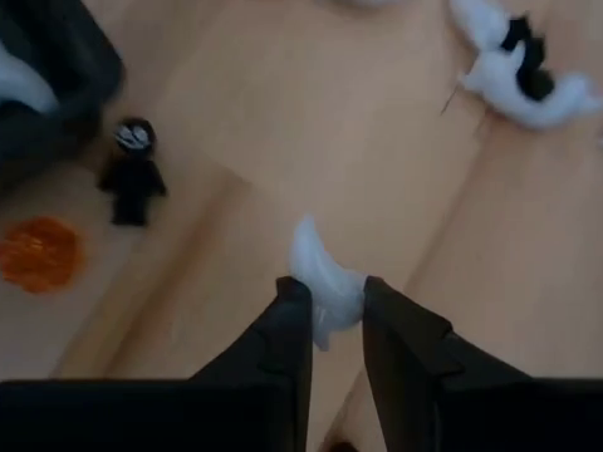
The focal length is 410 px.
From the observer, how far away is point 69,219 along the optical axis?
5.31 inches

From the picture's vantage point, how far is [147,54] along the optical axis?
0.472 feet

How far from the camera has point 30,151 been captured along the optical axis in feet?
0.324

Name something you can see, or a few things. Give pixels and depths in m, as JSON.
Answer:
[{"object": "small white ghost", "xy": [323, 288], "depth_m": 0.103}, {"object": "flat orange pumpkin", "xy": [38, 252], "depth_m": 0.125}]

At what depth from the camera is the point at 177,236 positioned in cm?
14.1

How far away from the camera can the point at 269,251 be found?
0.147 m

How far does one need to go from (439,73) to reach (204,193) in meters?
0.107

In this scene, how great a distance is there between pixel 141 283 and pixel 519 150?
6.28 inches

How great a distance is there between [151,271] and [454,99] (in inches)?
5.35

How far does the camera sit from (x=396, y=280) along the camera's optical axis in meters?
0.156

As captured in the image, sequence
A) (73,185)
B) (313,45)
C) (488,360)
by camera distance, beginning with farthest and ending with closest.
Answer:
(313,45) > (73,185) > (488,360)

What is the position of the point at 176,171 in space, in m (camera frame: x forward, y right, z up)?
(0.143, -0.044, 0.019)

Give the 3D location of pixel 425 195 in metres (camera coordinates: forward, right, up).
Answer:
(0.161, 0.049, 0.012)

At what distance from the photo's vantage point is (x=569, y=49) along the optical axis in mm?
181

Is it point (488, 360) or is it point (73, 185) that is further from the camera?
point (73, 185)

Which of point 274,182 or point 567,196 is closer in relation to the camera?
point 274,182

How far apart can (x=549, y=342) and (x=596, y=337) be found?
0.024 m

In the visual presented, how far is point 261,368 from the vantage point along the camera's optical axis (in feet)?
0.199
